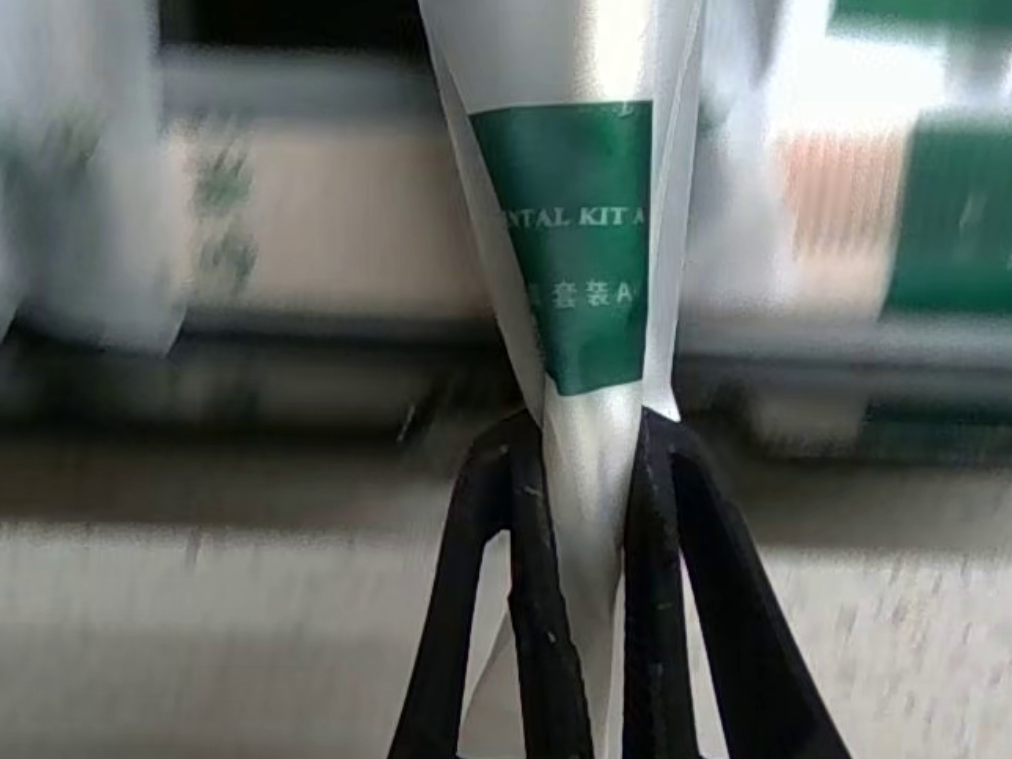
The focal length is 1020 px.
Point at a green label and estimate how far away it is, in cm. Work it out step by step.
Location: (564, 151)
Endpoints: (560, 105), (575, 394)
Apparent size = sqrt((575 - 560)^2 + (394 - 105)^2) = 289 px
True size ≈ 3.1 cm
Distance from the camera = focal length * true size / apparent size = 1020 * 3.1 / 289 = 10.9 cm
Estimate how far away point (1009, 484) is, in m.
0.191
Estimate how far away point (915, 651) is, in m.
0.205
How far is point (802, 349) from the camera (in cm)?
15.8
